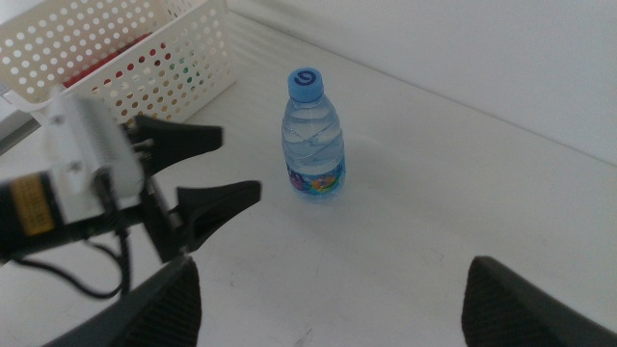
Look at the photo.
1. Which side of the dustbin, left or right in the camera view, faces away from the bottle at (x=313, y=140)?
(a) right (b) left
(b) left
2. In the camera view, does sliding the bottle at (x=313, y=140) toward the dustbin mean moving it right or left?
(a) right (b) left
(b) left
